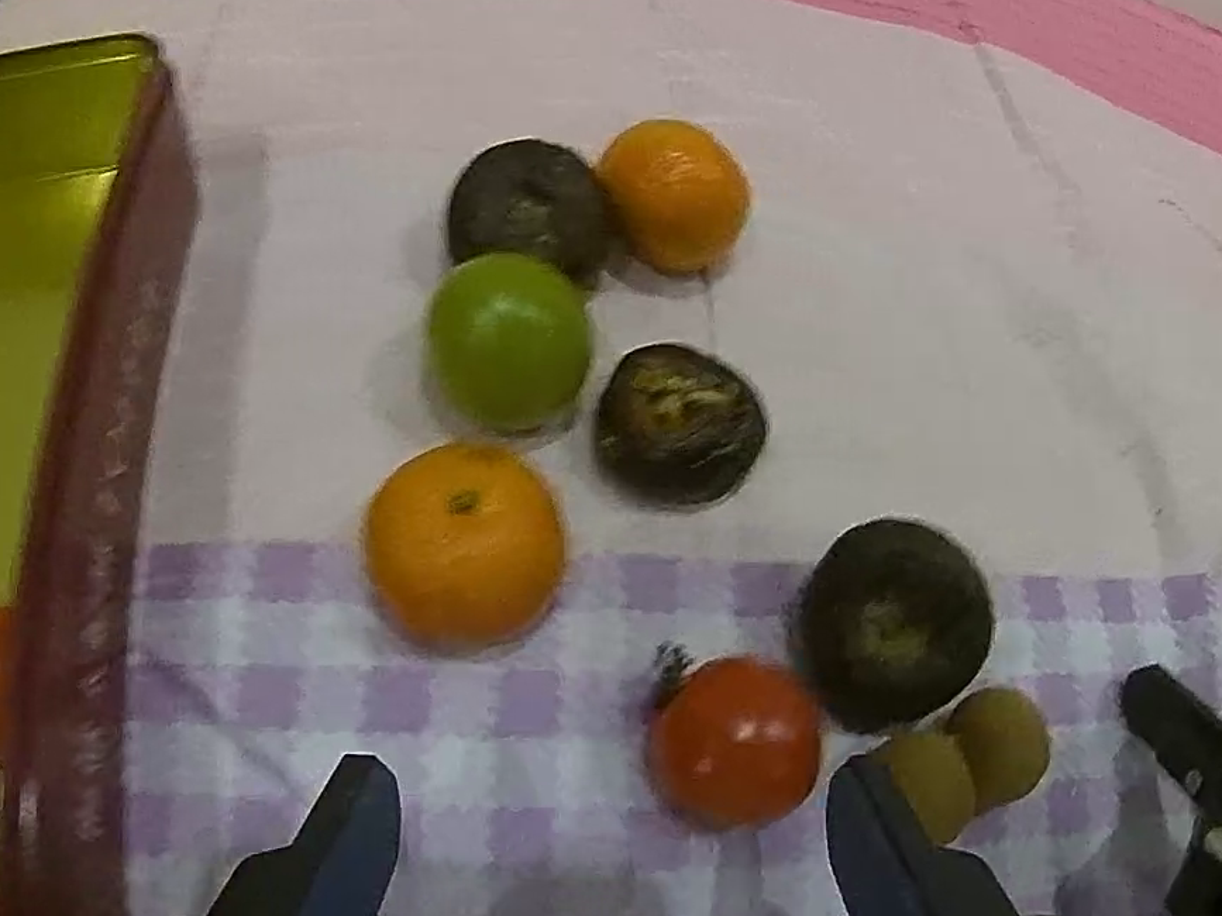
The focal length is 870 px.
Prompt: If the robot picked up the orange located at (x=463, y=534), which horizontal direction would it need to carry it to reach the glossy red tomato located at (x=736, y=732)?
Response: right

Prompt: Is the orange located at (x=463, y=534) broader than 7cm? Yes or no?
Response: No.

Prompt: With fingers that open to 7cm, is the glossy red tomato located at (x=736, y=732) narrow enough for the gripper to close around it? Yes or no?
Response: Yes.

Prompt: Where is the glossy red tomato located at (x=736, y=732) vertically in the frame compared to the orange located at (x=463, y=534), up or down?
Response: down

